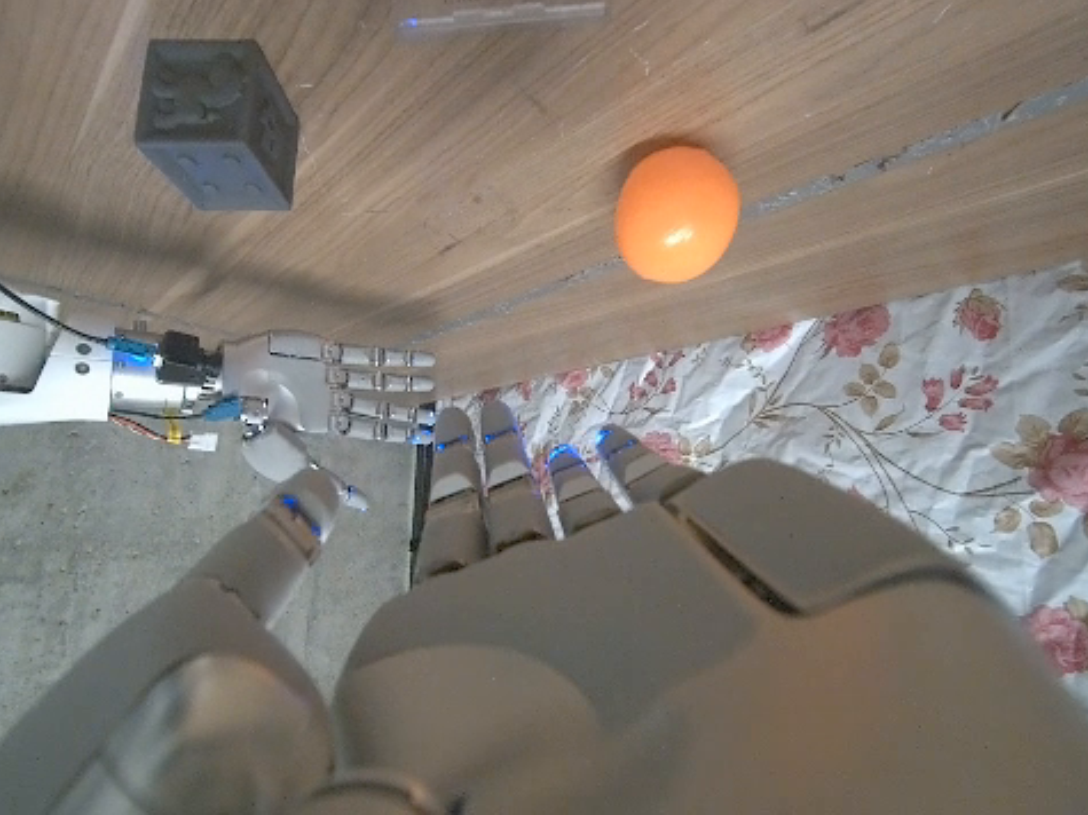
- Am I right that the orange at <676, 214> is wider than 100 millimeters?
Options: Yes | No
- No
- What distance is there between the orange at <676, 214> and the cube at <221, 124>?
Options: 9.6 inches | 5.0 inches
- 9.6 inches
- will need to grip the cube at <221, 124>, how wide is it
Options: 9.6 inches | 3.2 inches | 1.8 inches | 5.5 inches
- 3.2 inches
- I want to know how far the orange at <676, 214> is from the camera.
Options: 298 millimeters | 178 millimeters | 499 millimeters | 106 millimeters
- 298 millimeters
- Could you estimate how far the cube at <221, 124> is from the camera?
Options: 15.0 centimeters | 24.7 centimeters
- 24.7 centimeters
